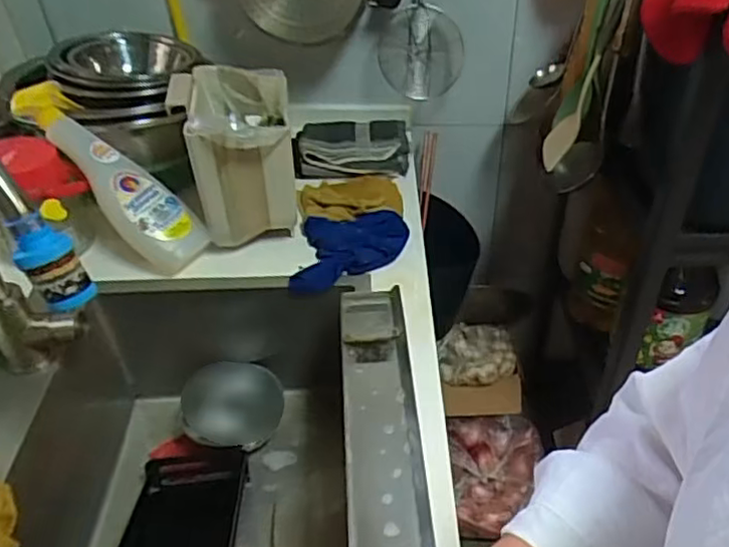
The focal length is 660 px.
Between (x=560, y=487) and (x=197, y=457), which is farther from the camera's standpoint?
(x=197, y=457)

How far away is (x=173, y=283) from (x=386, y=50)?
0.57 m

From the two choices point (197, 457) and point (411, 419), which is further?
point (197, 457)

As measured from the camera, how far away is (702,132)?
848 mm

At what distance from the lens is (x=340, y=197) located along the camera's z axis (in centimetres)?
108.2

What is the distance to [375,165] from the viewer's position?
1159mm

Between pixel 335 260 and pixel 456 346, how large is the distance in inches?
28.13

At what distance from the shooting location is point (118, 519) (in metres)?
0.92

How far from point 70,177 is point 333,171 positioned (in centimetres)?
39.5

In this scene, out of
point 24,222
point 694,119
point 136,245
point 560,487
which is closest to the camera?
point 560,487

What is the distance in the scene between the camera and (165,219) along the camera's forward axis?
3.047ft

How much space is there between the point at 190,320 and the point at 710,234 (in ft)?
2.58

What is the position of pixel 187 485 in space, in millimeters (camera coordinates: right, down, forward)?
(-235, 291, 953)

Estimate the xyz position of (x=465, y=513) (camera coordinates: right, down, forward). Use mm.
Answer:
(233, 544, 1466)

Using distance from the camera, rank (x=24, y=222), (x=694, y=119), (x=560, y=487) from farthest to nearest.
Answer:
(x=694, y=119)
(x=24, y=222)
(x=560, y=487)

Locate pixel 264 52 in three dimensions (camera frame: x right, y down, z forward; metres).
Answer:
(-0.169, -0.393, 1.214)

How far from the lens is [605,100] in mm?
1093

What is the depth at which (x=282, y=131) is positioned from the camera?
86.9 cm

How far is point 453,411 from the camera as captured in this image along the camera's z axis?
5.111 ft

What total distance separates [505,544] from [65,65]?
857mm

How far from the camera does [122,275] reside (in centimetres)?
97.4

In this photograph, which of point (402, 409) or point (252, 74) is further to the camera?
point (252, 74)

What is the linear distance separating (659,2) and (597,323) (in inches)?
28.52
